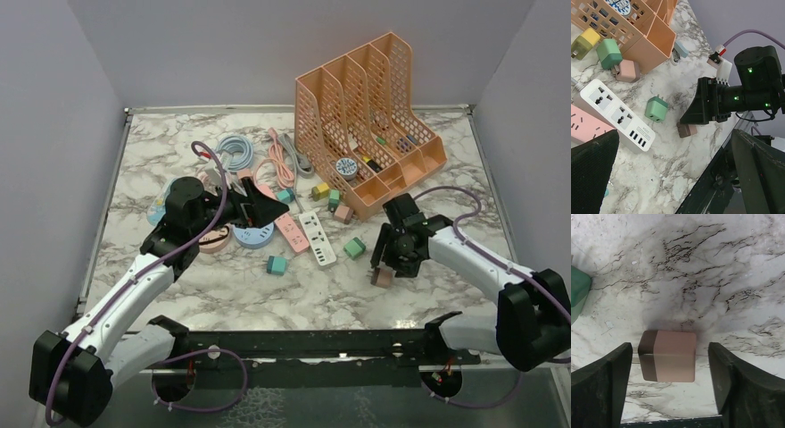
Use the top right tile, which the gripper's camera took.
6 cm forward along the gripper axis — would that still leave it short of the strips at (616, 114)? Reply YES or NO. YES
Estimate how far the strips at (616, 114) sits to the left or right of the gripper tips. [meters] My estimate is 0.112 m to the left.
